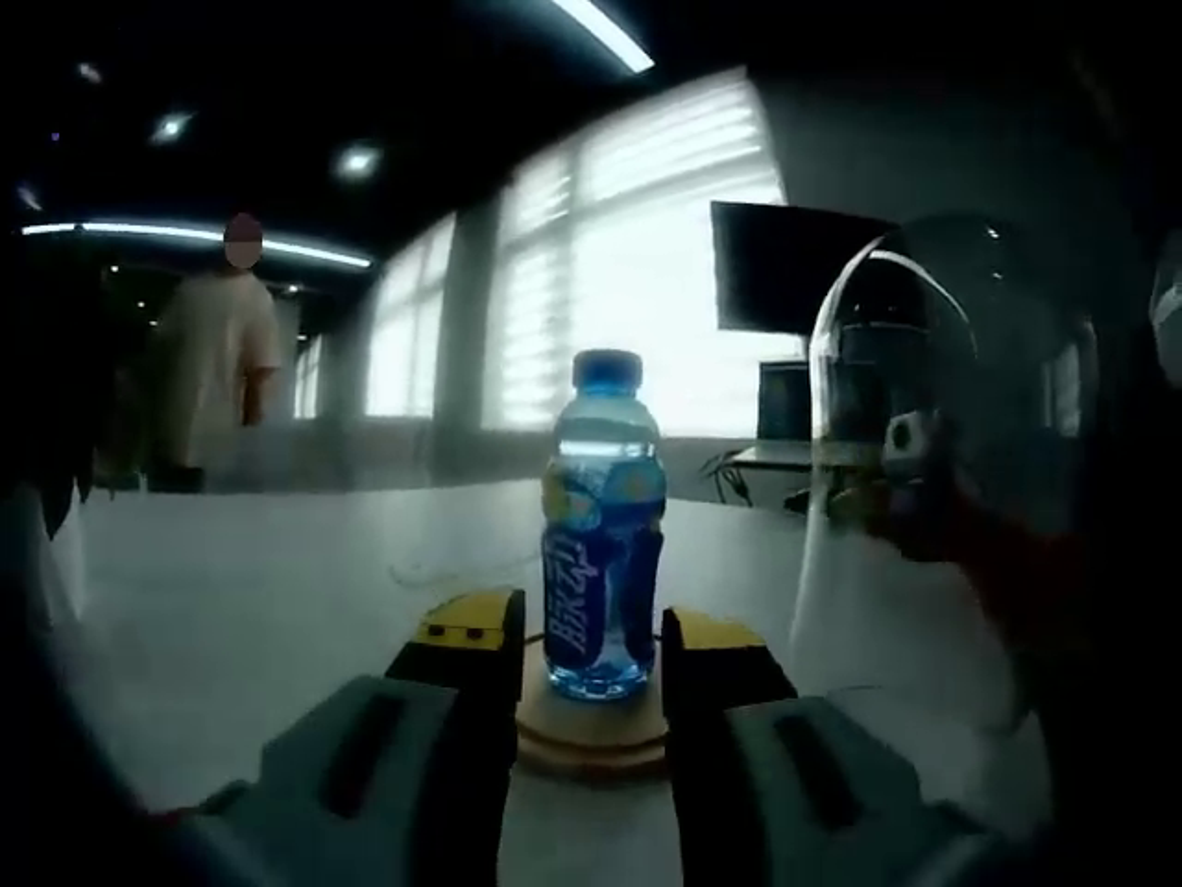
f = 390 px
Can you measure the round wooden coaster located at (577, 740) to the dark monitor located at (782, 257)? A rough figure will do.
about 107 cm
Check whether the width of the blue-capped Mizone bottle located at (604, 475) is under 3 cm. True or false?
false
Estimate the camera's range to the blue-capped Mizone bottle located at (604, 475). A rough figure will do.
about 20 cm
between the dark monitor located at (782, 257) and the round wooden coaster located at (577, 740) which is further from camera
the dark monitor
